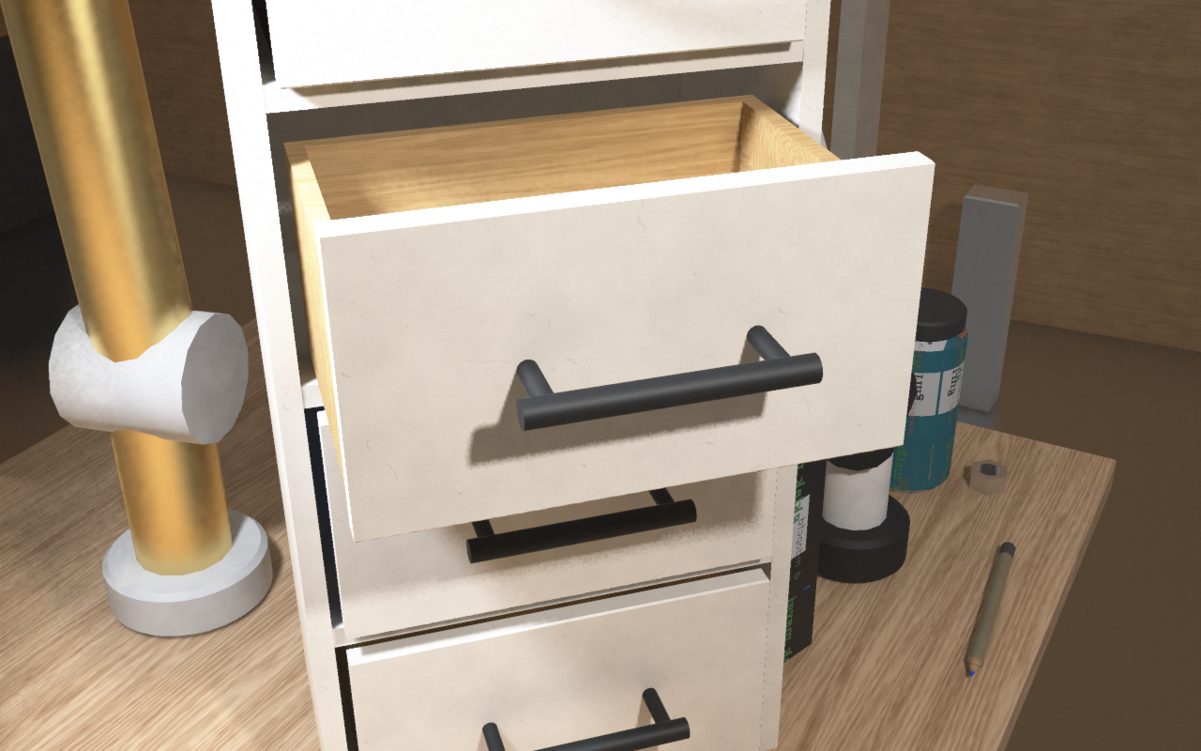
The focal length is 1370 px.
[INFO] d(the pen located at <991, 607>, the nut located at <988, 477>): 0.153 metres.
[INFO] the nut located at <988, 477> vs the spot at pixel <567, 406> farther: The nut located at <988, 477>.
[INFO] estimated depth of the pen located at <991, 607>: 0.887 metres.
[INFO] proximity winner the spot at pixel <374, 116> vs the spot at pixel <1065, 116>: The spot at pixel <374, 116>.
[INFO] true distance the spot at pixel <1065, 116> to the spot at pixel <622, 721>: 2.705 metres.
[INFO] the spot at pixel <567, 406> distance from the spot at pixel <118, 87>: 0.406 metres.
